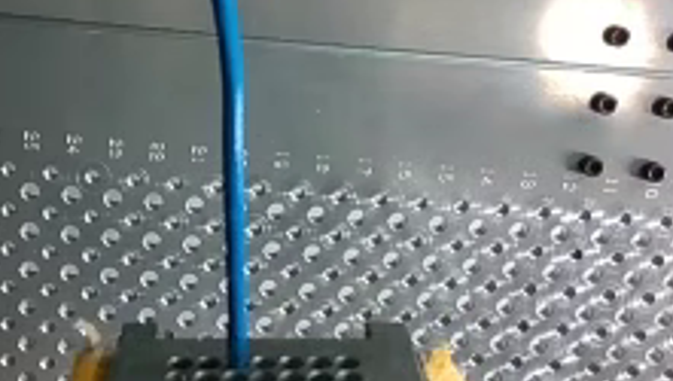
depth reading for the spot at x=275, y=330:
46.3 cm.
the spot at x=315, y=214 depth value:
45.2 cm.
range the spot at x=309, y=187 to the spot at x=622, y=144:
15.0 cm.
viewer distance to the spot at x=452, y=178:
45.2 cm.
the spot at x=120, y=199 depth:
43.9 cm.
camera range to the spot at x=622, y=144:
45.5 cm.
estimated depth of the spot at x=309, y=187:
44.6 cm.
